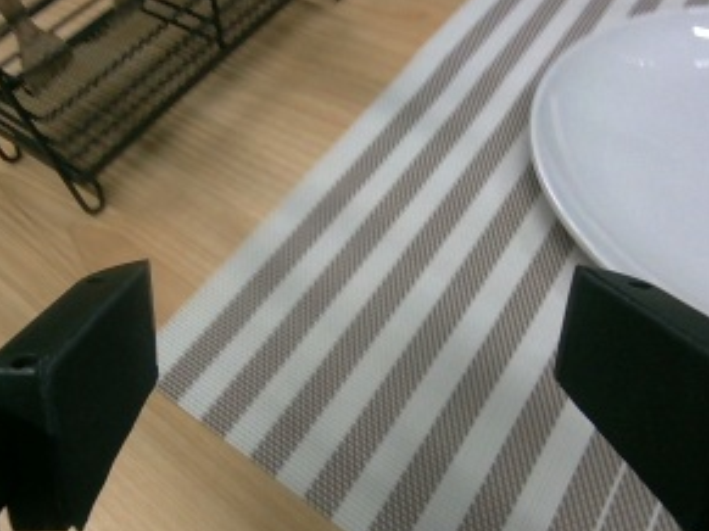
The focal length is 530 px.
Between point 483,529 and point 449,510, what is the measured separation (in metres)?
0.01

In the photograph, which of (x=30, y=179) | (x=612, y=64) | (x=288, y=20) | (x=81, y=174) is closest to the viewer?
(x=81, y=174)

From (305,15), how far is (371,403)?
23.9 cm

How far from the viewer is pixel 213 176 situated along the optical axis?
24.8 cm

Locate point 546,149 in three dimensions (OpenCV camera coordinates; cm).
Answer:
(8.2, -5.0, 23.6)

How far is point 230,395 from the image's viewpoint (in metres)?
0.19

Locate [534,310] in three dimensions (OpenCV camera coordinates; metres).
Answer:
(0.069, 0.017, 0.212)

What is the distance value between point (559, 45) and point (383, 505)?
0.26 meters

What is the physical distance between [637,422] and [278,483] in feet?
0.41

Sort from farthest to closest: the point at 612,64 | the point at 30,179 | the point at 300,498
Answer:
the point at 612,64
the point at 30,179
the point at 300,498

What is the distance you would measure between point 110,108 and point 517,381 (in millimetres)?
240

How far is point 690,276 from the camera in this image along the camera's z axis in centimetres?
21.7

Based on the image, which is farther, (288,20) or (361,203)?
(288,20)

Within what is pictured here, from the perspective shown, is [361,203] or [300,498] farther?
[361,203]

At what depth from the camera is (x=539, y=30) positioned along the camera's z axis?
30.6cm

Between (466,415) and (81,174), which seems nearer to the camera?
(466,415)

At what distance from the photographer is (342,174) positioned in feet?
0.82

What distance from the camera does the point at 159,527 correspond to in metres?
0.17

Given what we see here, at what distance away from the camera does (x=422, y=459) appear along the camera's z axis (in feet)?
0.59

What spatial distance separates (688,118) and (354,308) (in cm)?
18.6

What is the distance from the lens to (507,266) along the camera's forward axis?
0.22 meters

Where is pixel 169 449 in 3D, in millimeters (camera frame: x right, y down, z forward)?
(-65, 65, 180)

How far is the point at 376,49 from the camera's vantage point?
0.979 feet
